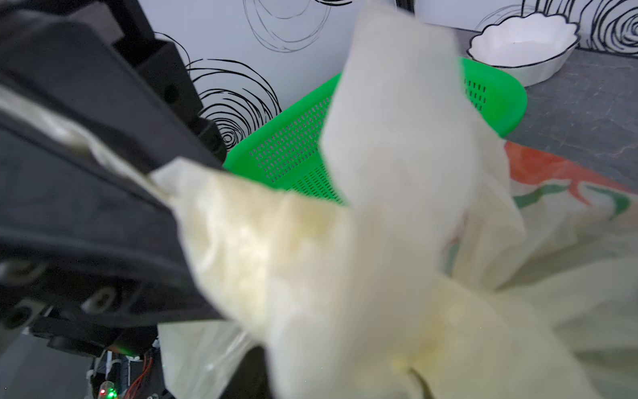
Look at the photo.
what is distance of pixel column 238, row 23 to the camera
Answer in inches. About 20.4 inches.
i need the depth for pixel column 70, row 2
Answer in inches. Estimated at 2.8 inches.
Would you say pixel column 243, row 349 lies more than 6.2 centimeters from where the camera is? Yes
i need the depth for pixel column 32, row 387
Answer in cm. Pixel column 32, row 387 sits about 44.4 centimeters away.
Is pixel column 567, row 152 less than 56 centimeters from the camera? Yes
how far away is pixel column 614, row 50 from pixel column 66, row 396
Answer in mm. 952 millimeters
